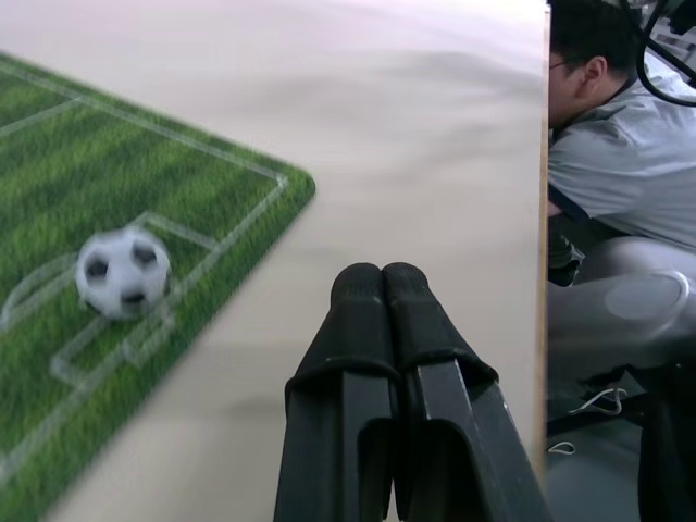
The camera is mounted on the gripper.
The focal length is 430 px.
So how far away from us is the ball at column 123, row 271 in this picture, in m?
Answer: around 0.128 meters
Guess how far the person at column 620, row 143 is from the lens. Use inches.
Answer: around 31.5 inches
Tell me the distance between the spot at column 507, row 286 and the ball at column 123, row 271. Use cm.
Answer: around 13.3 centimeters
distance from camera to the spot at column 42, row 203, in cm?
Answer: around 15.2 centimeters
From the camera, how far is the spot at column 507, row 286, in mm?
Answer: around 163 millimeters
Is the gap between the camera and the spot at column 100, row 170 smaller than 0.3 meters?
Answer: yes
